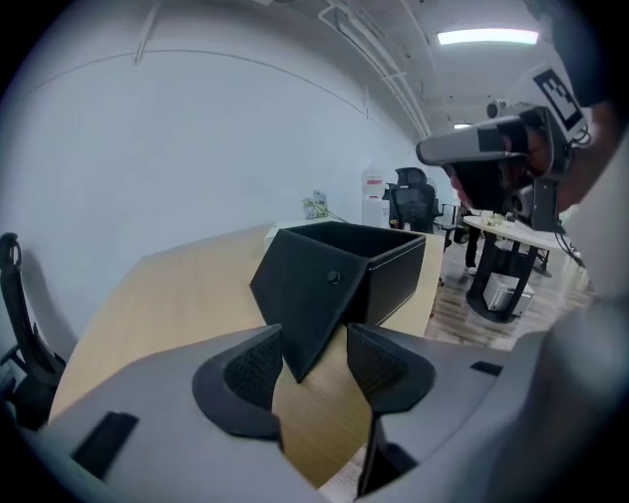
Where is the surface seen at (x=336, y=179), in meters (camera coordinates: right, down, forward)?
(0.232, -0.764, 1.501)

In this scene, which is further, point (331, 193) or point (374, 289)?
point (331, 193)

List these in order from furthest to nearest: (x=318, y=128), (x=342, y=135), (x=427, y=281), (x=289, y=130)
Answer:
1. (x=342, y=135)
2. (x=318, y=128)
3. (x=289, y=130)
4. (x=427, y=281)

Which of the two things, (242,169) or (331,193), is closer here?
(242,169)

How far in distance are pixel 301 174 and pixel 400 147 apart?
2.907m

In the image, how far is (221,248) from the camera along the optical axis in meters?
0.539

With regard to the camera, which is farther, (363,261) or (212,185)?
(212,185)

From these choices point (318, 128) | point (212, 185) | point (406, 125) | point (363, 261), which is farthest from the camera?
point (406, 125)

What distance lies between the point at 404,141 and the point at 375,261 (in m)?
4.277

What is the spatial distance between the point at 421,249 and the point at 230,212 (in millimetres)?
1021

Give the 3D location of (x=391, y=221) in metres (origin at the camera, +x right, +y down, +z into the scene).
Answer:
(1.264, -0.493, 2.301)

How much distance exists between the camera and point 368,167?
176.2 centimetres

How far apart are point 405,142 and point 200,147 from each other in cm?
412.9

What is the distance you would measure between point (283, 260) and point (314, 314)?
0.099m

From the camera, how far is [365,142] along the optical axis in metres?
1.739

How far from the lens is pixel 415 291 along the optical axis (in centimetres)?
19.5

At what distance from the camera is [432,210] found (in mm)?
1055

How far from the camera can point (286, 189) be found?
113.6cm

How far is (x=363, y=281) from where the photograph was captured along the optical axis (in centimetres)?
12.1

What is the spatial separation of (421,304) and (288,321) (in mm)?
178

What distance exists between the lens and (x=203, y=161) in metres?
0.699

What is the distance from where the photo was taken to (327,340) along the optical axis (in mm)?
112

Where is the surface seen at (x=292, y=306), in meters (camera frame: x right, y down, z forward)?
(-0.023, 0.058, 0.154)
